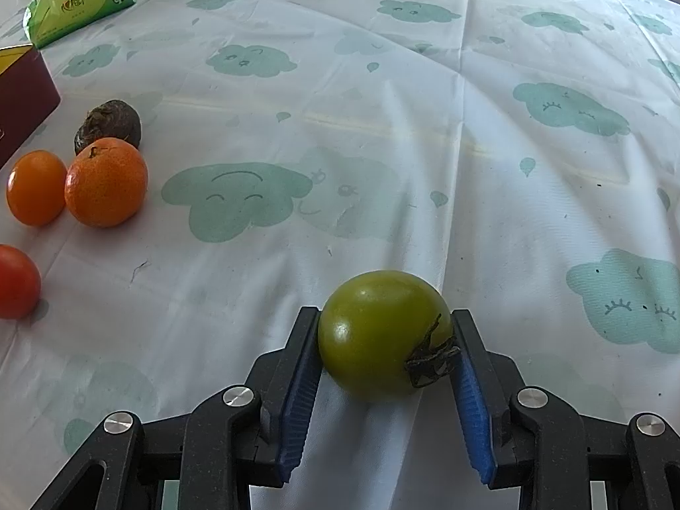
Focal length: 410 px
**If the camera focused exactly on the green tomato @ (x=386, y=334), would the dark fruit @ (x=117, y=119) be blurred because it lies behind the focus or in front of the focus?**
behind the focus

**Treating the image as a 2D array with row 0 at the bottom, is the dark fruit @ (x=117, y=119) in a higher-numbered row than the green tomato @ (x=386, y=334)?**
yes

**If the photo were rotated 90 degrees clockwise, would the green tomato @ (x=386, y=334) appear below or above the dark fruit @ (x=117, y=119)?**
below

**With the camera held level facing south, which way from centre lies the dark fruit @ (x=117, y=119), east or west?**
east

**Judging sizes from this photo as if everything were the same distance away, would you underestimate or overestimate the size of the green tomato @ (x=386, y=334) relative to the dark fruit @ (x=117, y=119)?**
overestimate

